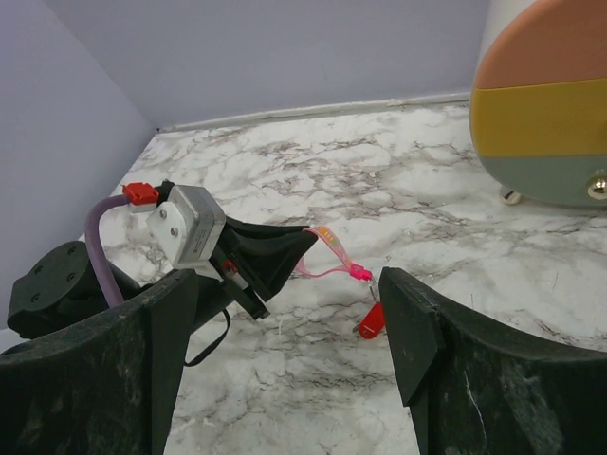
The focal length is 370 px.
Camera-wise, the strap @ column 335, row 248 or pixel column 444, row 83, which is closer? The strap @ column 335, row 248.
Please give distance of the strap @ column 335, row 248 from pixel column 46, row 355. 0.327 m.
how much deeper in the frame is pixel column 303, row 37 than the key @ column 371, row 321 0.205 m.
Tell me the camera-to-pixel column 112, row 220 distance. 0.757 m.
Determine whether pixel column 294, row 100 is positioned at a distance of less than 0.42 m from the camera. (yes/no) No.
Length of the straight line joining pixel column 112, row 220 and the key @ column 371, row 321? 0.591 m.
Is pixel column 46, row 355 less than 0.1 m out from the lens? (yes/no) Yes.
